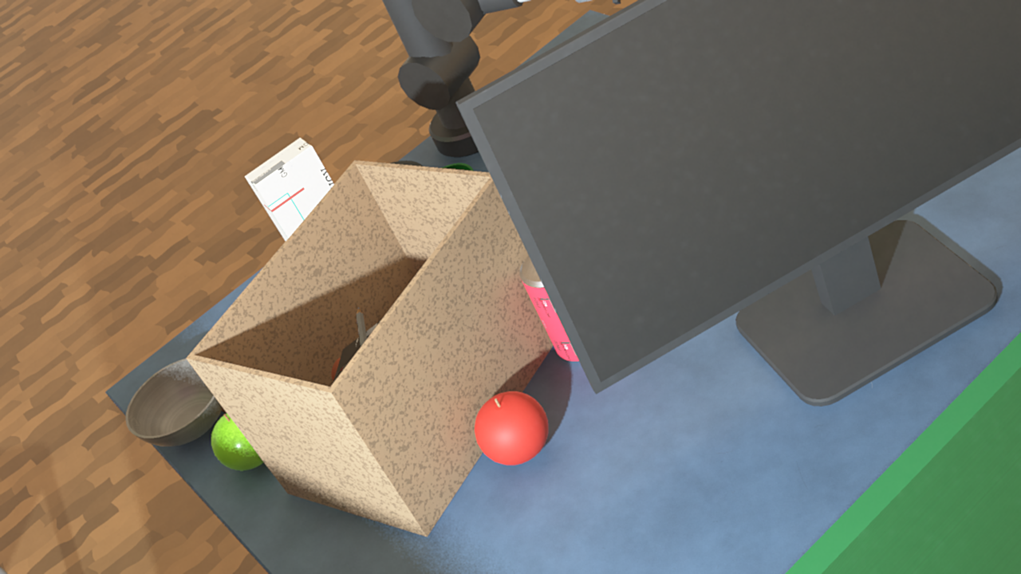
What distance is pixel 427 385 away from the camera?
1294mm

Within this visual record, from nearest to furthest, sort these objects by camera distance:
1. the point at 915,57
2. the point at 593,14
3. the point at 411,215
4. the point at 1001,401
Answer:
the point at 1001,401 → the point at 915,57 → the point at 411,215 → the point at 593,14

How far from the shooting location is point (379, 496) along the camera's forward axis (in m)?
1.310

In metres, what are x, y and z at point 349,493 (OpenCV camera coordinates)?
(-0.163, 0.210, 1.347)

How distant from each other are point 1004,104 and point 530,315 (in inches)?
20.35

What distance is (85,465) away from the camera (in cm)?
303.4

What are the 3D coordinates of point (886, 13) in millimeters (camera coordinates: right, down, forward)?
(325, -236, 1144)

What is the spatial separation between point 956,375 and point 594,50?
0.476m

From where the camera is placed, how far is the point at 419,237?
1496 mm

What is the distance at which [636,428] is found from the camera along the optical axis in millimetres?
1330

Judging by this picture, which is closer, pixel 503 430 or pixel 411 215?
pixel 503 430

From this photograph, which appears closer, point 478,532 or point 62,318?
point 478,532

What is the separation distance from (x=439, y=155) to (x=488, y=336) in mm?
521

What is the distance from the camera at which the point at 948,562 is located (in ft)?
3.295

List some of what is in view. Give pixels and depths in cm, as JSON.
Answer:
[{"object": "monitor", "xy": [755, 177], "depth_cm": 118.6}]

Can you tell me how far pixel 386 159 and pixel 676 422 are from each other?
230.7 centimetres

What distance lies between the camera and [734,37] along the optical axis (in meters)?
1.100

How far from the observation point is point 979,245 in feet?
4.405
